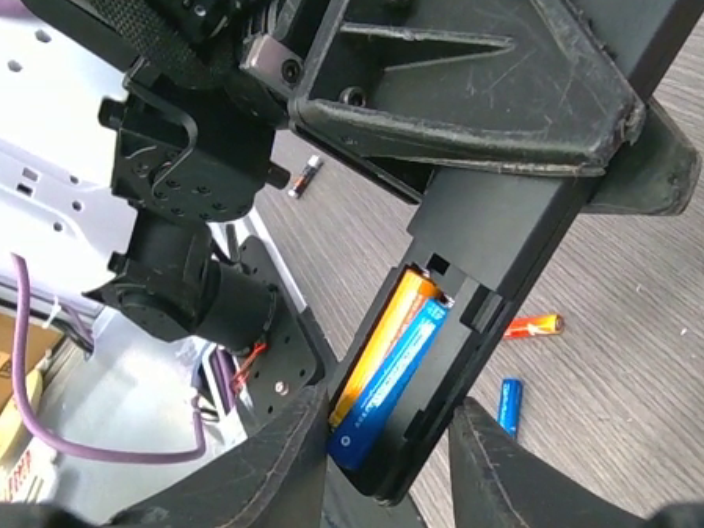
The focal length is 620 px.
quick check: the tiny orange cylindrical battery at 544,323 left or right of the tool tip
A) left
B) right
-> B
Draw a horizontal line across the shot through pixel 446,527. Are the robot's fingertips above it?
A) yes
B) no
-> A
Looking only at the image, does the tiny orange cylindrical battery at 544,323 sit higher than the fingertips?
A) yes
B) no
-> A
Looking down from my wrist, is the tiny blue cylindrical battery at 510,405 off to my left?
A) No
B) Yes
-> A
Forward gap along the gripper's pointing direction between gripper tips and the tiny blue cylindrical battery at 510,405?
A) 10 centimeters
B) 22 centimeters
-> A
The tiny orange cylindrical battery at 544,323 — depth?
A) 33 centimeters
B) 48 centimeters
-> A
